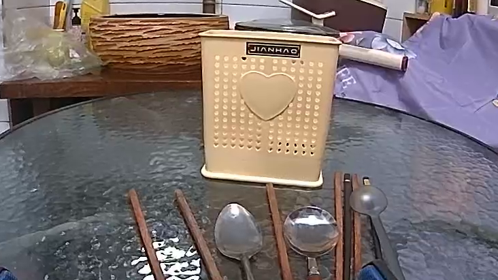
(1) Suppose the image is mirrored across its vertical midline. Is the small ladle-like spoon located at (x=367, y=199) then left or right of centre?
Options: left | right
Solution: left
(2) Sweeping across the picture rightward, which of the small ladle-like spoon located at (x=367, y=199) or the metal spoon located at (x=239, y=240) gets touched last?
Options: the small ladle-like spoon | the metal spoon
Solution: the small ladle-like spoon
